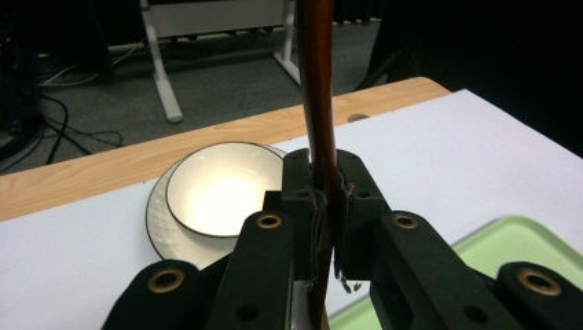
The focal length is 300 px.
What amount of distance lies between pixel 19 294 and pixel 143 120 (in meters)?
1.263

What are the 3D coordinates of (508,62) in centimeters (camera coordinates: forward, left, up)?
(94.8, -69.4, 33.0)

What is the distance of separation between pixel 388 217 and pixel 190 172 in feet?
0.816

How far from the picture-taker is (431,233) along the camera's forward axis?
0.068 metres

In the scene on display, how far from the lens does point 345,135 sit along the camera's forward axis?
17.78 inches

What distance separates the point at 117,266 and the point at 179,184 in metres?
0.098

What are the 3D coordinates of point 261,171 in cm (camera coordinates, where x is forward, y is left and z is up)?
(31.2, 3.1, -0.6)

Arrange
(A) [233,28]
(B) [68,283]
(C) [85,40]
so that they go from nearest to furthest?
(B) [68,283]
(C) [85,40]
(A) [233,28]

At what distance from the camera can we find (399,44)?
1455 millimetres

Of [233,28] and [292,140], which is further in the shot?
[233,28]

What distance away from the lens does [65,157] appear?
3.900ft

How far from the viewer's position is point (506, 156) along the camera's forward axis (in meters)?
0.454

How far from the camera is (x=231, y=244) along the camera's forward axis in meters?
0.243

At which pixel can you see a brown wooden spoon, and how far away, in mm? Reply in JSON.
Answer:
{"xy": [318, 83], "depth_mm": 71}

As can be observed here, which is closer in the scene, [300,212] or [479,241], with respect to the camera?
[300,212]

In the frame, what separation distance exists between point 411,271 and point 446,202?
0.363 metres

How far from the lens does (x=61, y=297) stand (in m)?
0.257

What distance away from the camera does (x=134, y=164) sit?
15.79 inches
